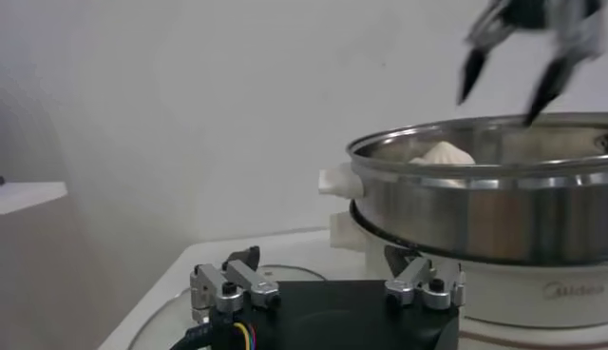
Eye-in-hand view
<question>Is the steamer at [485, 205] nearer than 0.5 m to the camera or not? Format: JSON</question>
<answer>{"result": true}</answer>
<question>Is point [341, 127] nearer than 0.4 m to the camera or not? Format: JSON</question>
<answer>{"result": false}</answer>
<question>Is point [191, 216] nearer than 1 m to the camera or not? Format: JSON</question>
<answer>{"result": true}</answer>
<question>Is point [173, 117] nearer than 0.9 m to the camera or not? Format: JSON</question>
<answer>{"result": true}</answer>
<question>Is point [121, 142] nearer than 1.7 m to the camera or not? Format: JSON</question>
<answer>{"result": true}</answer>
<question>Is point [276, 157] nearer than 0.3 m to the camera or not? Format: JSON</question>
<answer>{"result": false}</answer>
